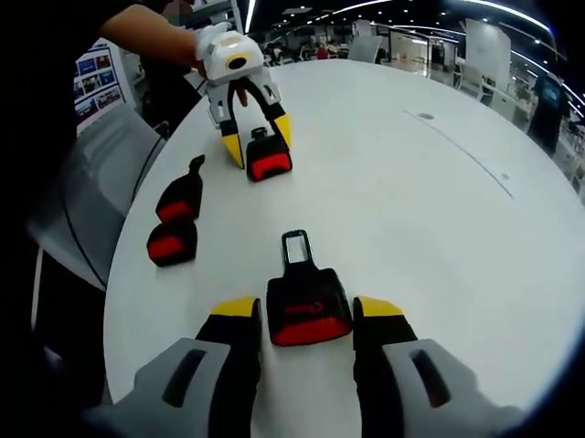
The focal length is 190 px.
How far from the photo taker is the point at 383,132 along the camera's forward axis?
0.900 ft

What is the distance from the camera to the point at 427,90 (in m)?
0.482

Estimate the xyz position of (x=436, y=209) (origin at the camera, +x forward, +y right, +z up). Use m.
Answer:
(0.164, 0.143, 0.005)

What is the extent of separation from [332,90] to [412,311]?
0.569 meters

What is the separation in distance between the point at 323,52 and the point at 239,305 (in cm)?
511.8

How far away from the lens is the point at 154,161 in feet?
1.216

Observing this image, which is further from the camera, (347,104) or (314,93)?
(314,93)

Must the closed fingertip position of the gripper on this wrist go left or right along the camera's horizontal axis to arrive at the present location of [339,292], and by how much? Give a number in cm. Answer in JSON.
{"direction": "right", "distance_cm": 2.0}

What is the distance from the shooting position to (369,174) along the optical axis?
0.692ft

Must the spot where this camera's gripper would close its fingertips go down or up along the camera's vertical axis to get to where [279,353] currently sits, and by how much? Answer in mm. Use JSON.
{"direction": "down", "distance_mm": 35}

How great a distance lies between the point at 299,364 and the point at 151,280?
17.4 cm

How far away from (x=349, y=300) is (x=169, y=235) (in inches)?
6.59

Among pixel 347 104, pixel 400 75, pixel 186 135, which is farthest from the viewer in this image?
pixel 400 75

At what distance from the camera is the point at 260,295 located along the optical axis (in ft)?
0.457

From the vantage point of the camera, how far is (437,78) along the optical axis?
2862 mm

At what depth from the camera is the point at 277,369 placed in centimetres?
10.0

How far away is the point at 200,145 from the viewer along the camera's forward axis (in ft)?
1.166

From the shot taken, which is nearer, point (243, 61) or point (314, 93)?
point (243, 61)

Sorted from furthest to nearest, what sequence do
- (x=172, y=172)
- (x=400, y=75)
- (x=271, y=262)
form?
1. (x=400, y=75)
2. (x=172, y=172)
3. (x=271, y=262)

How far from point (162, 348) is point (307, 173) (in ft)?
0.810

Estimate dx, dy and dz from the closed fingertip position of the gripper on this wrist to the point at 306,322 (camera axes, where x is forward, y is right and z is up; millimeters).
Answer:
(-32, 0, 3)

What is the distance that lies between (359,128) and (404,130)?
8.1 cm

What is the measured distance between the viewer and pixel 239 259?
163mm

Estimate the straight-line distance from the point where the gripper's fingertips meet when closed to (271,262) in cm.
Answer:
4.7

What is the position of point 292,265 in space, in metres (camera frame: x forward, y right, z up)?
(0.131, -0.005, -0.036)

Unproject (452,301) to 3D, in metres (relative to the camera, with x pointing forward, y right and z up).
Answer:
(0.105, 0.121, -0.069)

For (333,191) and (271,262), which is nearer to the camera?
(271,262)
